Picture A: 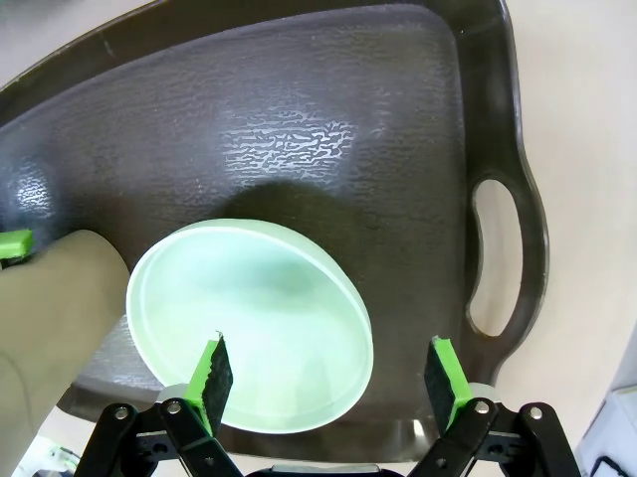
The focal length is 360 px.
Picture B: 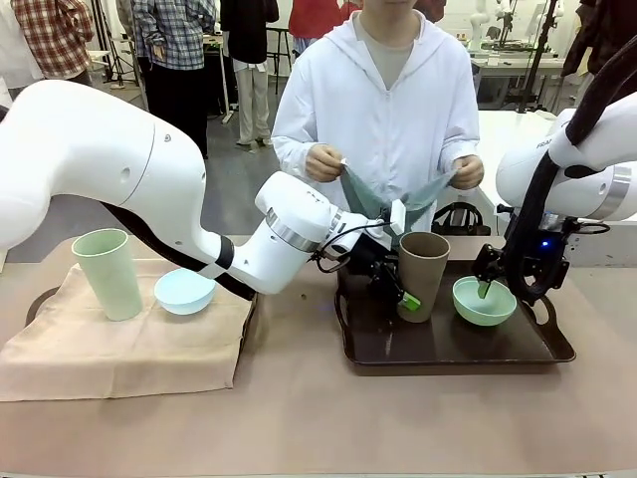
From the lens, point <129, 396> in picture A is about 26.9 centimetres away.
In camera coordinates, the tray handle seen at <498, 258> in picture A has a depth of 17.7 centimetres.
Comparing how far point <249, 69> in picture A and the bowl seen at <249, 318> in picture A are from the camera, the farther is the bowl seen at <249, 318> in picture A.
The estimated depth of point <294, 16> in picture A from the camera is 13.6 centimetres.
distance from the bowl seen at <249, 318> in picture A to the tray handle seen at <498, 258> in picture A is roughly 13.7 centimetres
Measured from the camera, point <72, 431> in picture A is 34.5 centimetres away.
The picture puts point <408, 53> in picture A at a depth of 14.0 centimetres.
